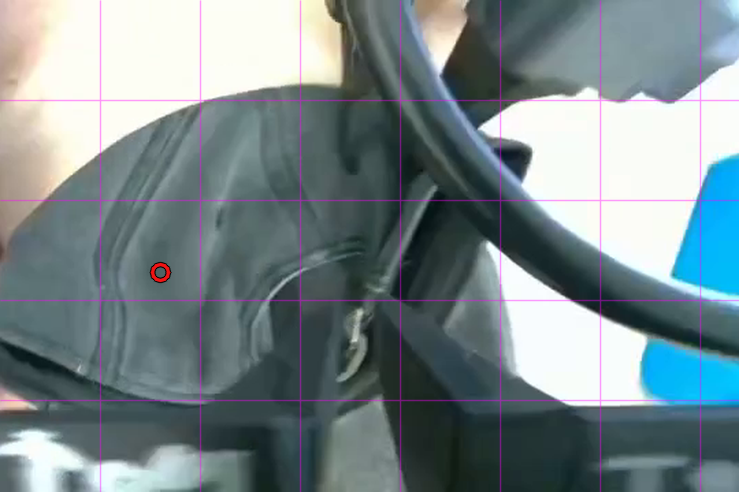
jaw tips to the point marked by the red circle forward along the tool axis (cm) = 7.6
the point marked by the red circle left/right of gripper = left
